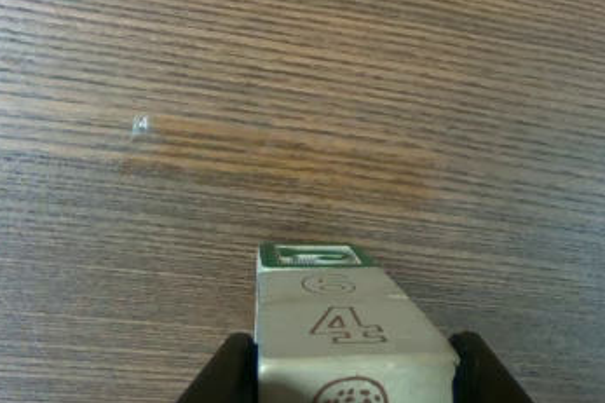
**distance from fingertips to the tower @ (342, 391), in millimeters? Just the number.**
13

